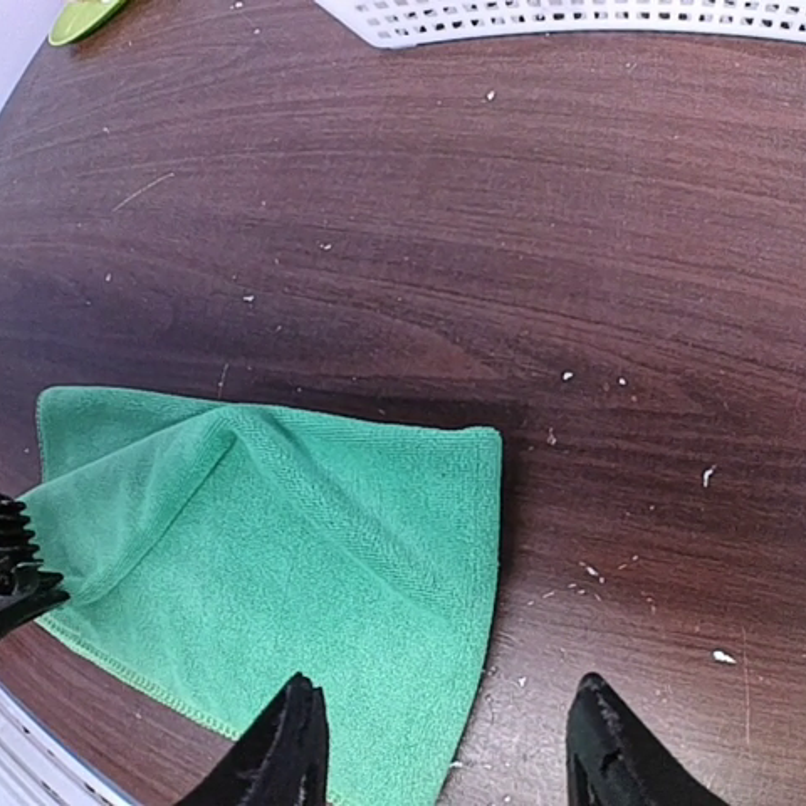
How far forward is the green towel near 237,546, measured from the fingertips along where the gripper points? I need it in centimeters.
The approach depth from the fingertips to the green towel near 237,546 is about 12.7 cm.
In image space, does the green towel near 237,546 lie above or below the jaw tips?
In the picture, the green towel near 237,546 is above the jaw tips.
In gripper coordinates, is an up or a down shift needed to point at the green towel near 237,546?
In the gripper frame, pointing straight at the green towel near 237,546 requires the gripper to move down.
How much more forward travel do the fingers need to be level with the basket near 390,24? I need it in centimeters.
The forward distance from the fingertips along the tool axis to the basket near 390,24 is 24.7 cm.
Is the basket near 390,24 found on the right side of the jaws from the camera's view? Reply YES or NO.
NO.
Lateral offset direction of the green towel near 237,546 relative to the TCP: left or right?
The lateral correction needed for the green towel near 237,546 is to the left.
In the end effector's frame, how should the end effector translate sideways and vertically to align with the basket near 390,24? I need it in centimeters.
To line the gripper up with the basket near 390,24 in its own frame, it should move 2.6 cm to the left and 16.5 cm up.
